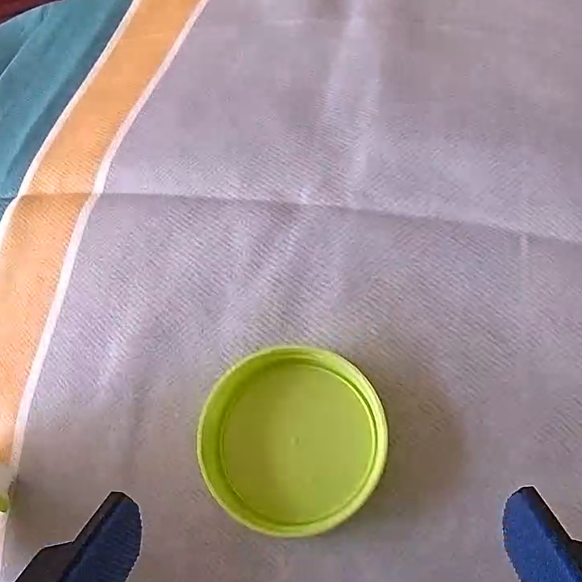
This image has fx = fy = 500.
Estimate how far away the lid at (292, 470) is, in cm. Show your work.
Physical span ≈ 5.7 cm
Edges: (292, 346), (292, 538)
Span in pixels = 538 − 346 = 192 px
Distance = focal length × physical span / span in pixels = 500 × 5.7 / 192 = 14.8 cm
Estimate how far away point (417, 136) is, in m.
0.174
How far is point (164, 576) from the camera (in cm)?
14.6
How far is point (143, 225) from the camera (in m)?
0.184
